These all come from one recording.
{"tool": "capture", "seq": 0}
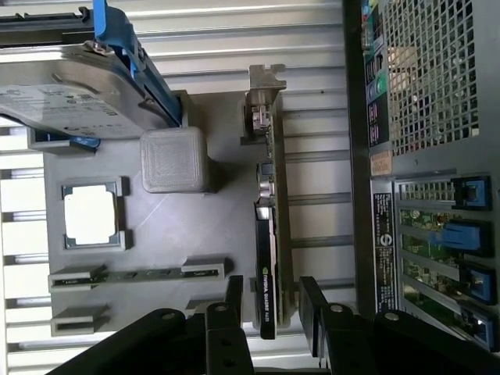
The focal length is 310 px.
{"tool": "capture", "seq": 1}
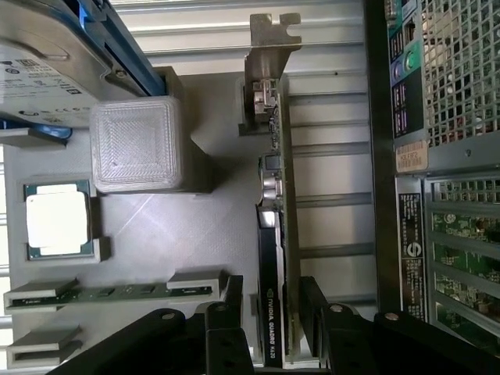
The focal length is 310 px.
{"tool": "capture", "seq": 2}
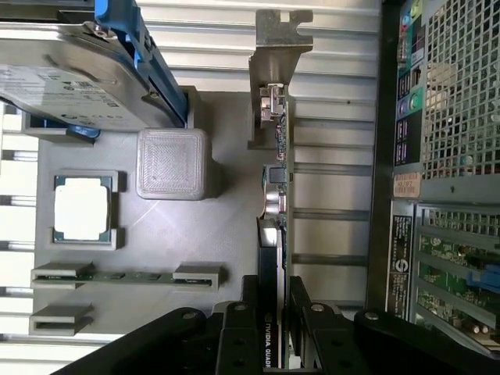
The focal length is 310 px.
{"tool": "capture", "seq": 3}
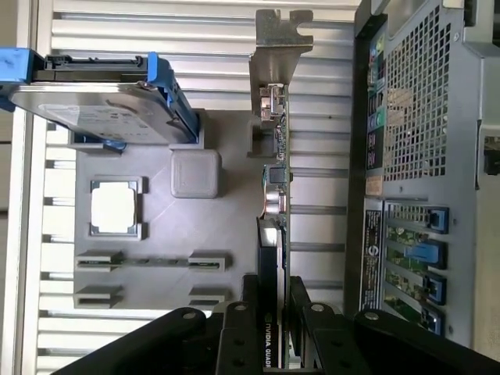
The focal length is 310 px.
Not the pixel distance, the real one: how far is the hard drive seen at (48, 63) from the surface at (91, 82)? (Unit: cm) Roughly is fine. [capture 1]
2
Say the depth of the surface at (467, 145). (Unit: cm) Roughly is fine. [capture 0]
15
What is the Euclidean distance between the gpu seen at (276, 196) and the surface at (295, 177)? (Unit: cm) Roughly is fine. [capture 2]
11
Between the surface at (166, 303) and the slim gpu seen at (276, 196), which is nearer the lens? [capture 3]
slim gpu seen at (276, 196)
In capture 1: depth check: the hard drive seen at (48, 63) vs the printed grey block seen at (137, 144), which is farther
hard drive
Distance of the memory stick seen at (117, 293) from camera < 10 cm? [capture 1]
No.
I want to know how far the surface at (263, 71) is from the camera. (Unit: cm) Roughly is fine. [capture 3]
15
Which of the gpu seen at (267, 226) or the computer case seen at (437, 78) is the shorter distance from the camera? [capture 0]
computer case
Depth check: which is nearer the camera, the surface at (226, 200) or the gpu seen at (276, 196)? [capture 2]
gpu seen at (276, 196)
